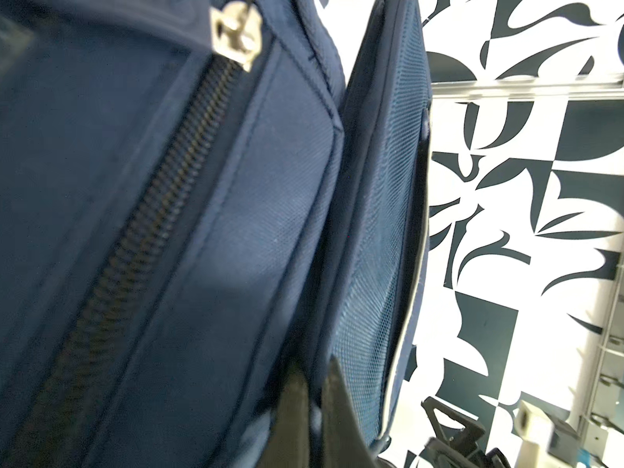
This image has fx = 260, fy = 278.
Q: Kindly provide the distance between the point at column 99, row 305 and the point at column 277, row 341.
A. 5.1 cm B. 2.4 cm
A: A
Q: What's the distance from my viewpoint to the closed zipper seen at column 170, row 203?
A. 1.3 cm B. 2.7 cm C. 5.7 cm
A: C
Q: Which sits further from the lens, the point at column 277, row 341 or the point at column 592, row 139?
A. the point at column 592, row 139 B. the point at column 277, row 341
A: A
